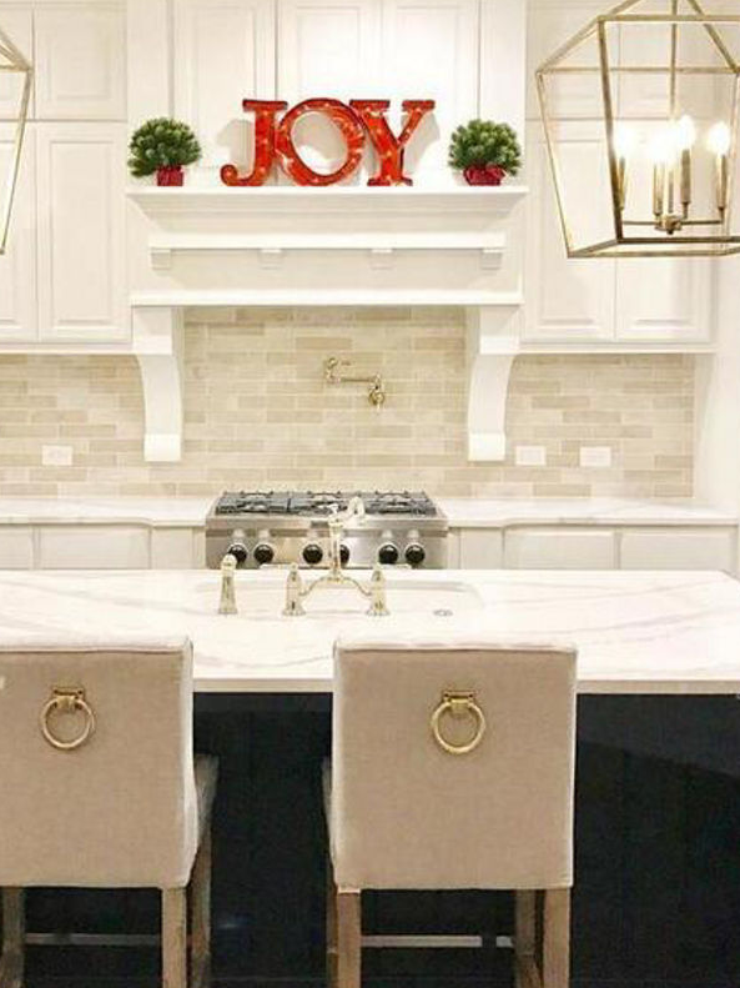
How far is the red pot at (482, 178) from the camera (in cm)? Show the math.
Edges: (463, 177), (506, 175)
Real size ≈ 15.6 cm
Size in the image = sqrt((506 - 463)^2 + (177 - 175)^2) = 43 px
Focal length ≈ 1330 px
Depth = focal length * real size / size in the image = 1330 * 15.6 / 43 = 482.5 cm
